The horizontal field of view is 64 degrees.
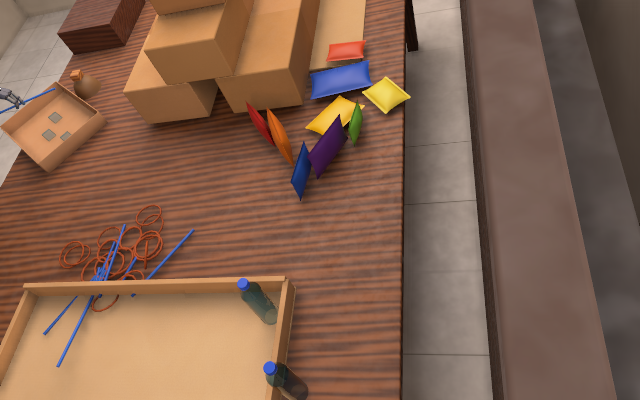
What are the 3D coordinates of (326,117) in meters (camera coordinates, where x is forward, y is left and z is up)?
(2.126, -0.027, 0.344)

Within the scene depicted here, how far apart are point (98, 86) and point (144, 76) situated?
611mm

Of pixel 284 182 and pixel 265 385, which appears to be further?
pixel 284 182

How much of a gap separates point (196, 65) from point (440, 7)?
2.13 metres

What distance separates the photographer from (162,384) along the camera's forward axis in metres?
1.68

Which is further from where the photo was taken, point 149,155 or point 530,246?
point 149,155

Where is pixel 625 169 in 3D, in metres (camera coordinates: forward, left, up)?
(1.909, -1.143, 0.114)

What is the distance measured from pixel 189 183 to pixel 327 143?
65.5cm

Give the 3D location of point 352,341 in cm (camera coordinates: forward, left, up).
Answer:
(160.7, -10.2, -44.5)

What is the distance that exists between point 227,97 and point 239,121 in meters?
0.12

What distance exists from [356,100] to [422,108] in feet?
3.25

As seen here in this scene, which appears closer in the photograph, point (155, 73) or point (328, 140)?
point (328, 140)

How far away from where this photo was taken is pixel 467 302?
7.665ft

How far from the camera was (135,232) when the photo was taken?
6.951 feet

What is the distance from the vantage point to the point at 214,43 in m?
2.01

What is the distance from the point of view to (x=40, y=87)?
4390 mm

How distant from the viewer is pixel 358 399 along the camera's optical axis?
150.3 cm

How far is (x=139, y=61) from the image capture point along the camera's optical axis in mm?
2411

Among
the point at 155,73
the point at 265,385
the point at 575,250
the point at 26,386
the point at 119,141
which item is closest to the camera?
the point at 575,250

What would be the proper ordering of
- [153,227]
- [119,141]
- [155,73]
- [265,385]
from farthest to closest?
[119,141] → [155,73] → [153,227] → [265,385]

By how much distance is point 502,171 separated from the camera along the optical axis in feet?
1.08

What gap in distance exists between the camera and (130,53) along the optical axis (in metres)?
2.91

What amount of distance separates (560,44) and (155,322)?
1.69m
